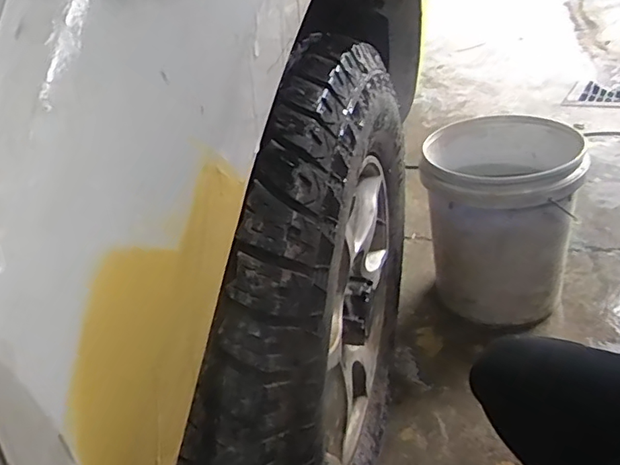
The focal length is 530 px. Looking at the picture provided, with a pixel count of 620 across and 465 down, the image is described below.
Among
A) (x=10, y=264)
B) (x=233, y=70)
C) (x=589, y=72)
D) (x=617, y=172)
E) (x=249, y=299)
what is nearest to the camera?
(x=10, y=264)

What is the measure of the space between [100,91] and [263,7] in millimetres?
105

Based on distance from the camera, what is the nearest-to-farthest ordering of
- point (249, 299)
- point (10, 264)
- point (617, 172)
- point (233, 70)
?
point (10, 264)
point (233, 70)
point (249, 299)
point (617, 172)

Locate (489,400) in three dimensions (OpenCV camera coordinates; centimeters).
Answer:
(23.4, 21.9, 68.8)

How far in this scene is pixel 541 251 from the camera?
1.04 meters

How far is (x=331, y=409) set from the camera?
0.71 meters

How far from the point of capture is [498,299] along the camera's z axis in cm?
111.0

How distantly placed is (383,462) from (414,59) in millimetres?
728

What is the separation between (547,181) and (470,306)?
329 millimetres

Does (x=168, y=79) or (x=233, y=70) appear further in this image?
(x=233, y=70)

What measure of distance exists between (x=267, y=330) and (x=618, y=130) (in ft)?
6.44

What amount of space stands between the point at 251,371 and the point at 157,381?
179 millimetres

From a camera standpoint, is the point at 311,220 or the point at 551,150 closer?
the point at 311,220

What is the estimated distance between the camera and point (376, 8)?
2.772ft

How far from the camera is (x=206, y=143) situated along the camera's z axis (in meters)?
0.24

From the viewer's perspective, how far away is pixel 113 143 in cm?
21.4

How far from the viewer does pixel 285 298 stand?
16.68 inches

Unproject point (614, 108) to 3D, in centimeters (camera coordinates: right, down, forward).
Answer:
(116.7, -47.5, 202.1)

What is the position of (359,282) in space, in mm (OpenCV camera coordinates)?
(70, 71, 748)

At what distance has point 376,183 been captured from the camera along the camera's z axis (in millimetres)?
808

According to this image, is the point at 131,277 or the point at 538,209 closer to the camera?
the point at 131,277

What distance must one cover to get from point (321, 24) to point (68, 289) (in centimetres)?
75.4

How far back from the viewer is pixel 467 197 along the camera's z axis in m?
0.98
